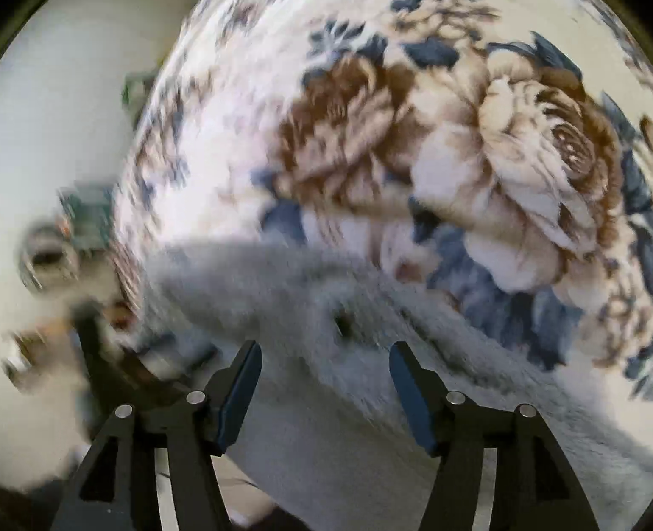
(1) I need to know: is point (x=209, y=440) nearer the camera than point (x=180, y=230) is?
[1] No
[2] Yes
Solution: 2
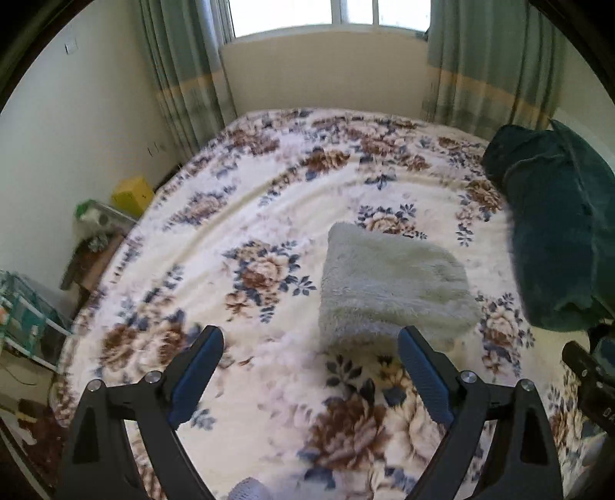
(2) I need to know: is point (x=191, y=320) nearer the camera than point (x=305, y=414) is?
[1] Yes
[2] No
Solution: 2
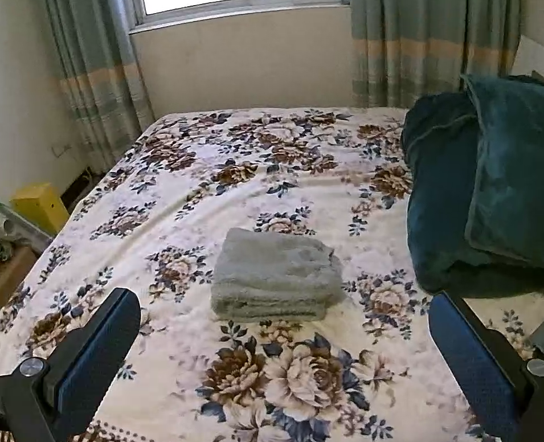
(3) I need to know: is point (x=102, y=124) nearer the camera than point (x=275, y=189) is?
[1] Yes
[2] No
Solution: 2
